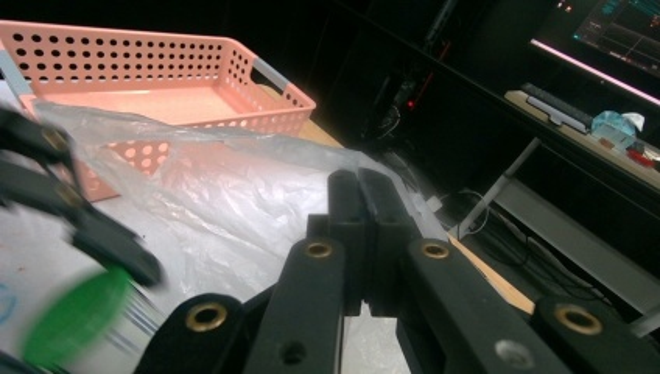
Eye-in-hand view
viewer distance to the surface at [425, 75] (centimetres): 195
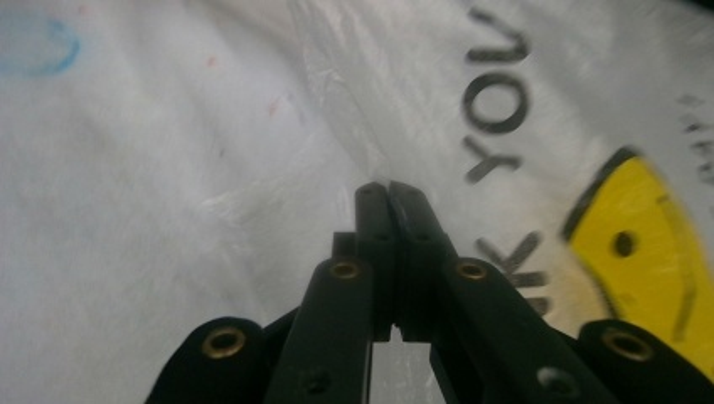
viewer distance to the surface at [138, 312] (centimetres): 13
